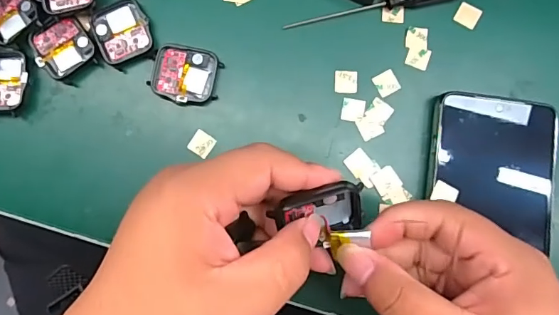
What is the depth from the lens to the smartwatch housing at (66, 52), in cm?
31.2
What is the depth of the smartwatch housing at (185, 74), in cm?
31.1
